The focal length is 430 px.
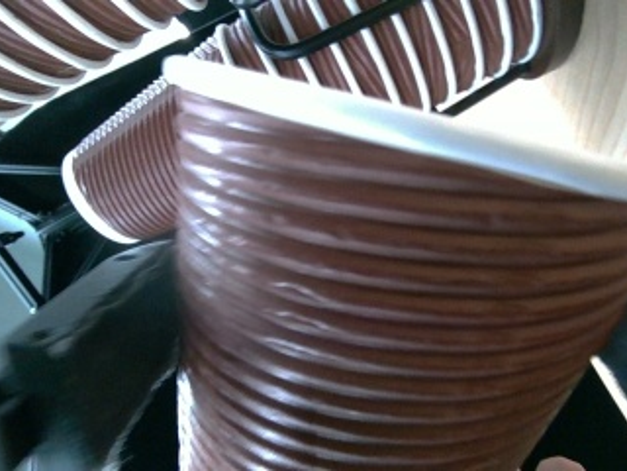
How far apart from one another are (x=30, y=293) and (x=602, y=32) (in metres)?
1.765

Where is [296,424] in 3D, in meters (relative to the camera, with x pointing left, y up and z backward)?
(0.002, -0.027, -0.061)

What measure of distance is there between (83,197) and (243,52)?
0.364 feet

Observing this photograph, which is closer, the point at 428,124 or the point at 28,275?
the point at 428,124

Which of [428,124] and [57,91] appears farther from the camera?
[57,91]

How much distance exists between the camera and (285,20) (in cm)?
18.1

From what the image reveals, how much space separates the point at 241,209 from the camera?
0.179 ft

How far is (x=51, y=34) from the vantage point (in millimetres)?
144

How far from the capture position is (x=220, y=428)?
69 millimetres

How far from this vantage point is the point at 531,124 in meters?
0.276

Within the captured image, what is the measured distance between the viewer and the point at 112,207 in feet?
0.735

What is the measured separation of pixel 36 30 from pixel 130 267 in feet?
0.363

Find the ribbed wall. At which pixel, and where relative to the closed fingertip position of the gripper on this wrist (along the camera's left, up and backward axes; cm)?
(390, 324), offset (0.7, -0.5, 5.8)

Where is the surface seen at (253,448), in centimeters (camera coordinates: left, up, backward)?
(0.9, -3.2, -6.5)

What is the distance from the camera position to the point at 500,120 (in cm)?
33.5

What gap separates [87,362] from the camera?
0.201ft

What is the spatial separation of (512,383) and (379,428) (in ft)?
0.066

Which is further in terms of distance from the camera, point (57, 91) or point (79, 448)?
point (57, 91)
